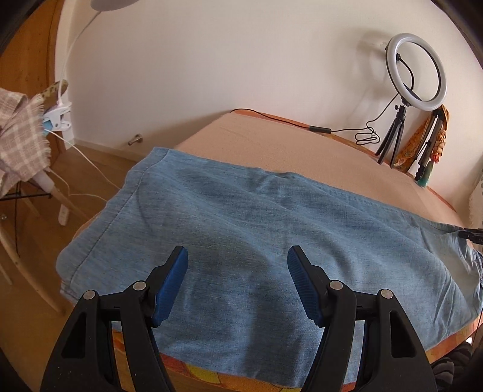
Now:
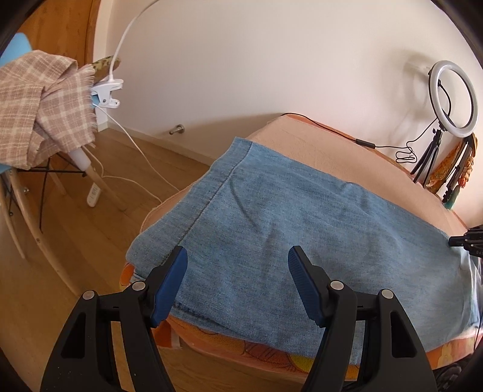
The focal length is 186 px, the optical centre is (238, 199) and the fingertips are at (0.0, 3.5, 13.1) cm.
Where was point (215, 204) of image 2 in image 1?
[121, 216]
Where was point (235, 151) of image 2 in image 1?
[150, 158]
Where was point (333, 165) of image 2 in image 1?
[270, 158]
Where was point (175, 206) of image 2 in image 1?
[92, 222]
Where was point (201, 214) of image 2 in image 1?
[109, 227]
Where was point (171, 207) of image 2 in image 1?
[90, 223]
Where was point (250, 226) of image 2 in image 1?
[148, 232]
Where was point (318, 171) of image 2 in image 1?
[237, 168]
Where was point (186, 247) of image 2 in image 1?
[94, 256]
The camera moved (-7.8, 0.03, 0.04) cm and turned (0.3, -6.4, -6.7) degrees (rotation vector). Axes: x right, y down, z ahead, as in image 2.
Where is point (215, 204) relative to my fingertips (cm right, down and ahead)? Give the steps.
Match in image 1: (121, 216)
Lens distortion: too large to triangulate
Estimated depth: about 17.1 cm
Right of the camera = (x - centre x) * depth / focal length = (215 - 238) * 17.1 / 186 = -2.1 cm
Down from the camera = (y - centre y) * depth / focal length = (204 - 199) * 17.1 / 186 = 0.5 cm
From the fingertips = (right, down, depth) - fingertips = (-2.1, 0.5, 17.1) - (0.0, 3.5, 13.1) = (-2.1, -3.0, 4.0) cm
Between the fingers? no
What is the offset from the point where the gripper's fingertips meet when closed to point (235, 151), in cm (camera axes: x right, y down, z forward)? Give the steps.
Match in image 1: (150, 158)
Lens distortion: too large to triangulate
Estimated depth: about 25.5 cm
Right of the camera: about -0.5 cm
Down from the camera: about -6.8 cm
From the fingertips = (right, down, depth) - fingertips = (-0.5, -6.8, 25.5) - (0.0, 3.5, 13.1) = (-0.5, -10.3, 12.4) cm
Between the fingers? no
